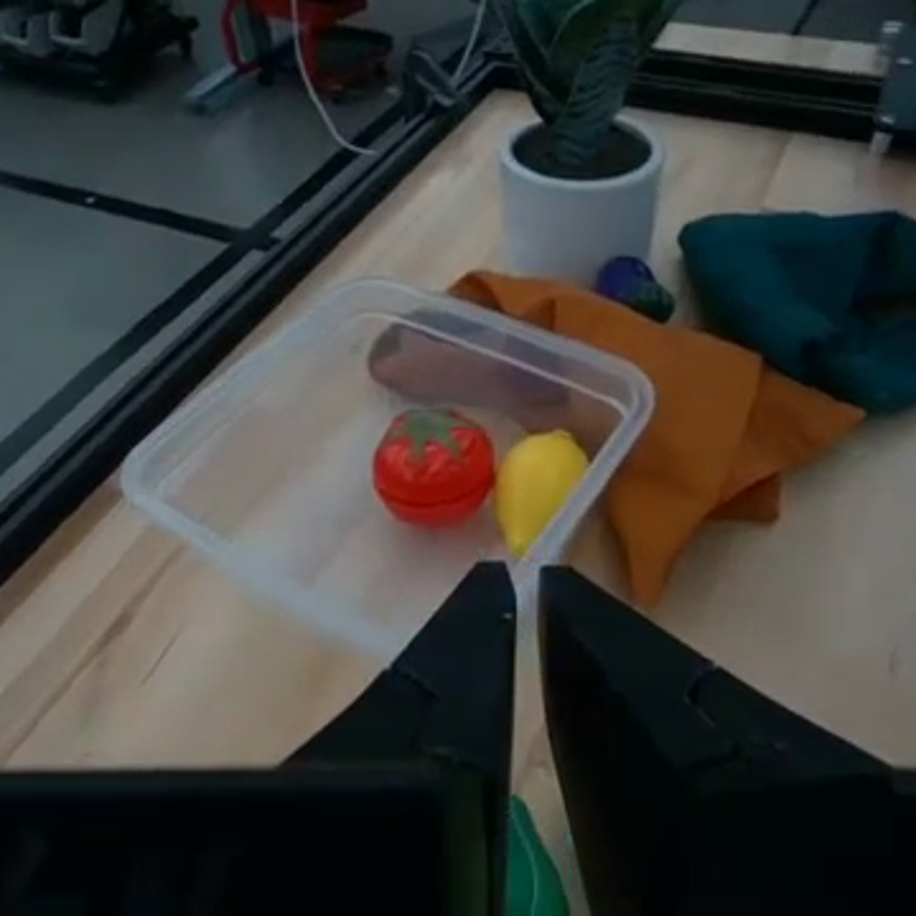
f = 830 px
Question: Would the gripper, opening to 2 cm, be too small for the red toy tomato at pixel (436, 454)? (yes/no)
Answer: Yes.

Question: If the robot picked up the orange cloth at pixel (741, 423), which horizontal direction would it need to carry it to reach the red toy tomato at pixel (436, 454)?
Answer: Left.

